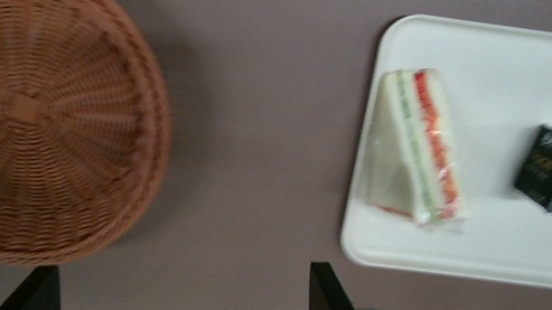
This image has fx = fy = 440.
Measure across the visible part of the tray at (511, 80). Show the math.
Physical size ≈ 26.9 cm
Opposite edges: (470, 276), (501, 26)
Apparent size = √((501 - 470)² + (276 - 26)²) = 252 px
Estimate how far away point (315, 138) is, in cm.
44.3
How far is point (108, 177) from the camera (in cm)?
43.5
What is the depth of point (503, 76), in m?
0.424
